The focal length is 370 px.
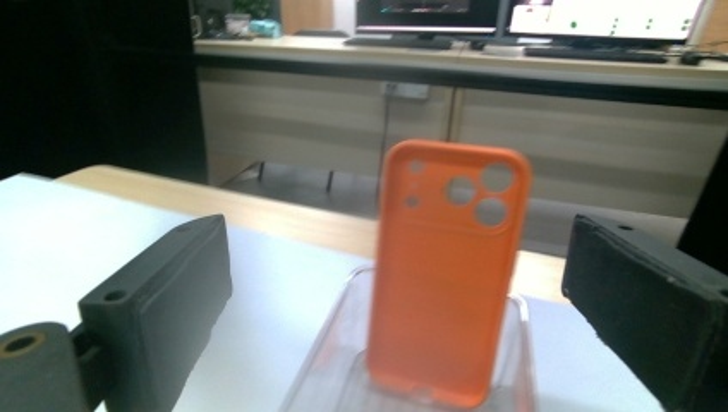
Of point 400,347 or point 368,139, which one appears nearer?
point 400,347

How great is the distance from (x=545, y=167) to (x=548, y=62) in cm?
36.5

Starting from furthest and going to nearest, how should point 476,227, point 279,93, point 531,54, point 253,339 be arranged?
point 279,93, point 531,54, point 253,339, point 476,227

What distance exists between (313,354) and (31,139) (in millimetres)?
1414

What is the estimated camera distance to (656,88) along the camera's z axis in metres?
0.81

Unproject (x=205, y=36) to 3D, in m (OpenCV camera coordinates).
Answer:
(-0.716, -0.774, 1.687)

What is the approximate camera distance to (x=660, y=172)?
1.22 meters

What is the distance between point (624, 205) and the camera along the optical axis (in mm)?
1304

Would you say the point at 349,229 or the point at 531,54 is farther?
the point at 531,54

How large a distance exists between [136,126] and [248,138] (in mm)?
421

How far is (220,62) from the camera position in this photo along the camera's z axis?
1.13 meters

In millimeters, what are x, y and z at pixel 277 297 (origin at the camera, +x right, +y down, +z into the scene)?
(-70, 75, 307)

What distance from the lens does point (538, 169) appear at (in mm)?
1337

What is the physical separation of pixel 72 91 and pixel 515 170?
150.1 centimetres

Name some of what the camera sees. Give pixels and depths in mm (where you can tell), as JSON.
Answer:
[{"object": "long clear tray", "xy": [332, 364]}, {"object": "orange phone case", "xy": [445, 275], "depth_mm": 213}]

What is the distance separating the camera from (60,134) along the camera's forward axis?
121.0cm

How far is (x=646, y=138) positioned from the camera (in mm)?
1181

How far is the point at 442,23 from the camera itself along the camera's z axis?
151.3 centimetres
